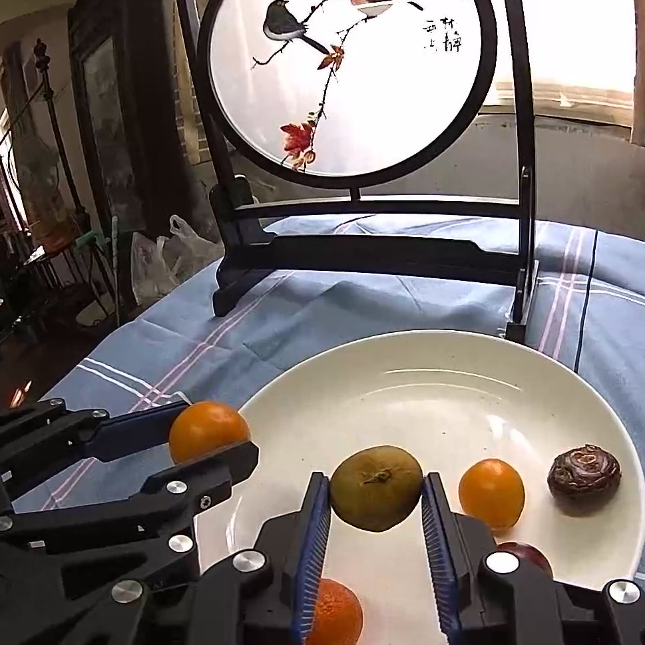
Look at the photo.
(1) If I'm looking through this camera, how far away is the mandarin near [335, 621]? Tell me briefly.
Solution: Roughly 150 mm from the viewpoint.
(2) How wide should I open the fingers to get around the greenish-brown fruit near [376, 488]? Tell me briefly.
Solution: Best guess: 26 mm.
(3) Estimate the distance that separates the dark wrinkled fruit near [584, 479] and the mandarin near [335, 621]. Tell me briefly.
Solution: approx 143 mm
(4) Hey, which is nearer the camera, the greenish-brown fruit near [376, 488] or the dark wrinkled fruit near [584, 479]? Answer in a sentence.
Solution: That would be the greenish-brown fruit.
